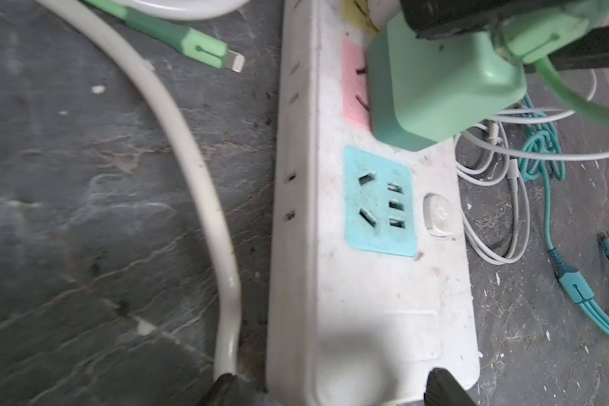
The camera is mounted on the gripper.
Which half of the frame is the better place to drop a tool that must not touch the mint-green cube charger plug at (435, 92), right or left?
[A] right
[B] left
B
Turn this picture through a half turn: is the mint-green cube charger plug at (435, 92) then on the right or left of it?
[A] left
[B] right
A
